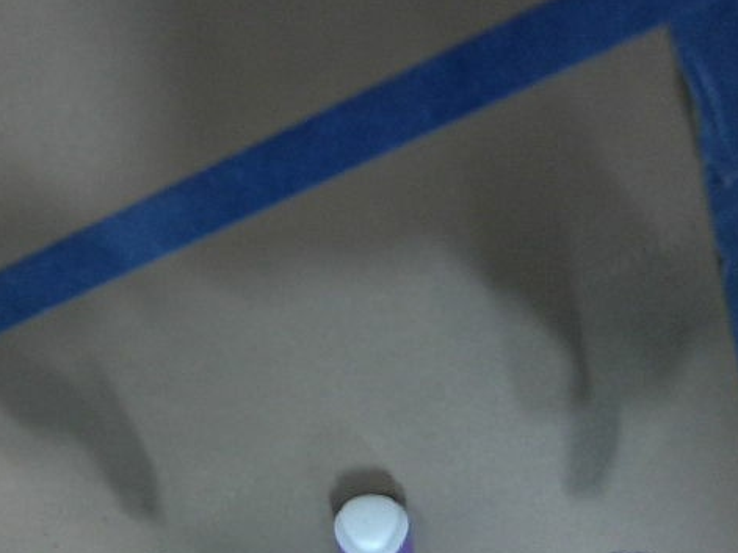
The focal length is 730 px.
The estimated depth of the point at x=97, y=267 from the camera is 11.6 cm.
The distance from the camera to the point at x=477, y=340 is 13.0 cm.
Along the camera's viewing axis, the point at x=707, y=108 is 11.0 cm out.
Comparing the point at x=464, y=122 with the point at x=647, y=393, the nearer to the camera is the point at x=464, y=122.
